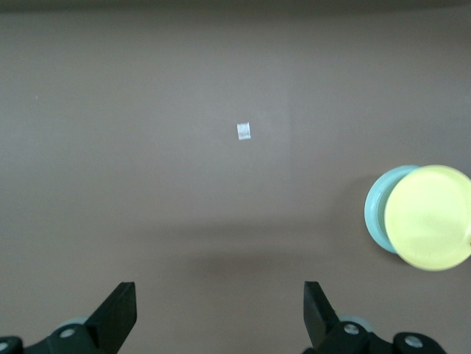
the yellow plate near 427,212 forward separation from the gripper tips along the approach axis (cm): 30.7
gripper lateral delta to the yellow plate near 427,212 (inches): 12.9 to the right
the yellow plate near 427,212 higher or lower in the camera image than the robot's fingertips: higher
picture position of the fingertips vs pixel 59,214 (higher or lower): lower
